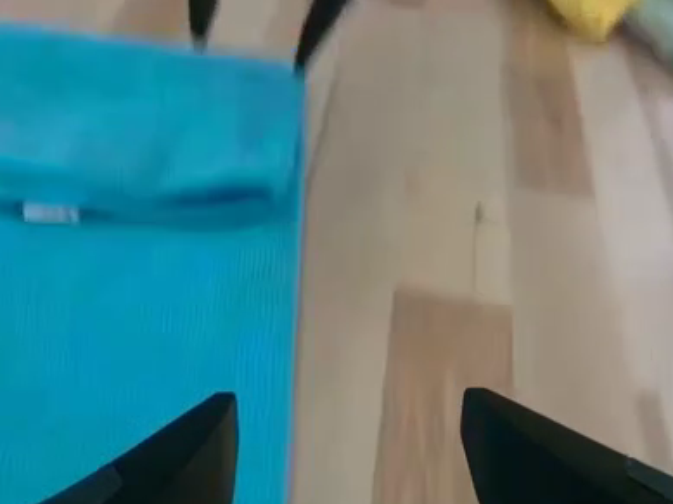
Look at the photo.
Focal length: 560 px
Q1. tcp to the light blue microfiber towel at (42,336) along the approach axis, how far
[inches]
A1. 3.1 inches.

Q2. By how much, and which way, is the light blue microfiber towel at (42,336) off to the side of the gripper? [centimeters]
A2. Left 9.6 centimeters.

